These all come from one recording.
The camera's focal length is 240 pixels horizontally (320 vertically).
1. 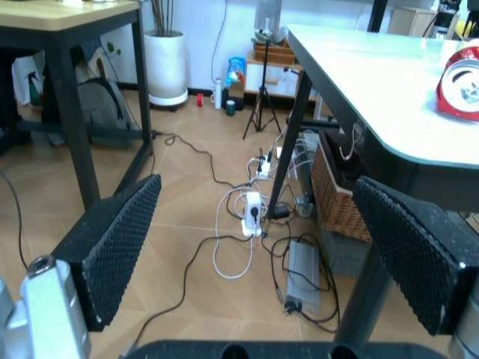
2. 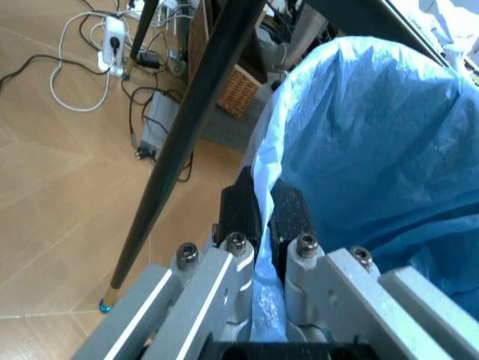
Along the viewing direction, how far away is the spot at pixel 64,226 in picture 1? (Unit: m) approximately 1.21 m
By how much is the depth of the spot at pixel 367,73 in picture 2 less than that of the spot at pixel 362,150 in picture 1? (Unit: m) 0.13 m
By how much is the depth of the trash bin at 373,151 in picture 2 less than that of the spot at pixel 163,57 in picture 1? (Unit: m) 1.88 m
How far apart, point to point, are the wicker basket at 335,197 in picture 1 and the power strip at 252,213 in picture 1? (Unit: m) approximately 0.39 m
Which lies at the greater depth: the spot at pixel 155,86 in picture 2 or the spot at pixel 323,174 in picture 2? the spot at pixel 155,86 in picture 2
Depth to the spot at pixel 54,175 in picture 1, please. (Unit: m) approximately 1.49 m
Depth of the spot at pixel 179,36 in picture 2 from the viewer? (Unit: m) approximately 1.40 m
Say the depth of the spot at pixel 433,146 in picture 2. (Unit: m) approximately 0.19 m
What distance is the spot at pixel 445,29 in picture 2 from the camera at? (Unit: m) approximately 0.40 m
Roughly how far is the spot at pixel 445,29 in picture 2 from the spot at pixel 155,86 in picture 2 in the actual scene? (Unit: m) approximately 1.10 m
